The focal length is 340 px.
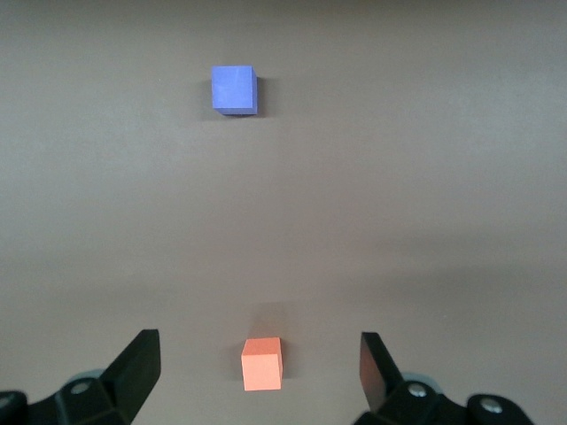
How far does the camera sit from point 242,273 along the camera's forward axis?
601mm

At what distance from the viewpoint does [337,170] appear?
572 millimetres

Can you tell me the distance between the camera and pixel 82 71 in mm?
561

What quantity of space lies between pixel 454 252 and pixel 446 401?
53.5cm

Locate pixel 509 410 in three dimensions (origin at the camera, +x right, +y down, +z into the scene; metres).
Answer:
(0.060, 0.053, 0.092)

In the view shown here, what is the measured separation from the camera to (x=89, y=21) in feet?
1.81

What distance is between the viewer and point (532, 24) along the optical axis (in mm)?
534

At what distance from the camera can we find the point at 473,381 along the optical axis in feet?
2.02

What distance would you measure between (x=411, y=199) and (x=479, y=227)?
0.418ft

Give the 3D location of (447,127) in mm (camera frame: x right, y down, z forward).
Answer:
(265, -141, 558)

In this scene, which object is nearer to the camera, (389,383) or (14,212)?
(389,383)

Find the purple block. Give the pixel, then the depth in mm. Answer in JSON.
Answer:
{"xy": [236, 89], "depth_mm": 502}

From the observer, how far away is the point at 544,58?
540 millimetres

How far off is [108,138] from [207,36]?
23.7 centimetres

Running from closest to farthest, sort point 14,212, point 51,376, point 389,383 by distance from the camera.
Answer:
point 389,383 < point 14,212 < point 51,376

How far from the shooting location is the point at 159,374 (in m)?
0.16

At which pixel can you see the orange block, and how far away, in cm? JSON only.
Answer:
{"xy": [263, 363], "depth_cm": 56.4}

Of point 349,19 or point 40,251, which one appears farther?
point 40,251

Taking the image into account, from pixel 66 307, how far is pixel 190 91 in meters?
0.45
